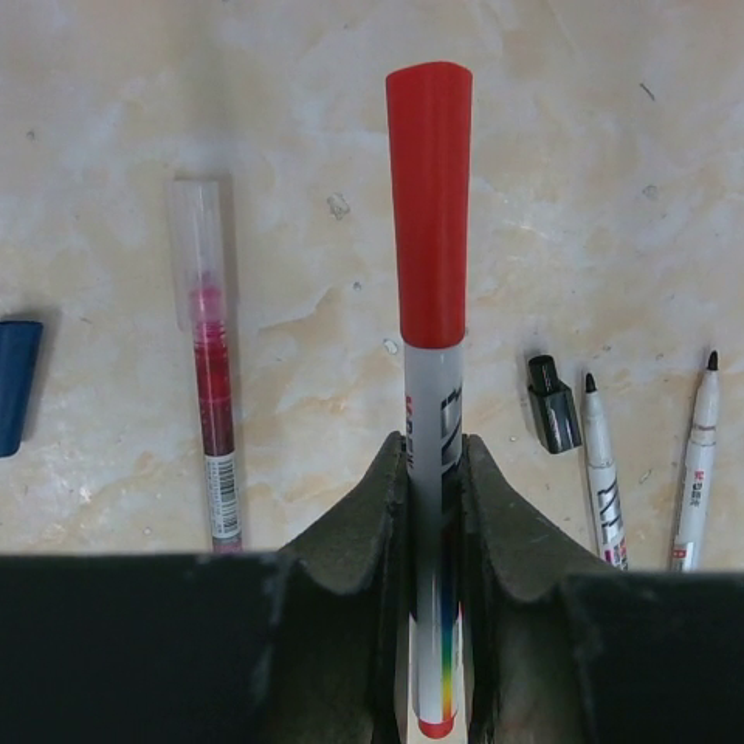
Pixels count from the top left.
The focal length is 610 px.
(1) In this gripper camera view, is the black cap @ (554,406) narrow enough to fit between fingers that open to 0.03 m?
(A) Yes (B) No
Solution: A
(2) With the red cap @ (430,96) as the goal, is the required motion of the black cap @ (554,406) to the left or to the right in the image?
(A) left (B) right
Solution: A
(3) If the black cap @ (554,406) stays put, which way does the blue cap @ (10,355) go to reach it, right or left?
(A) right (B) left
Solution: A
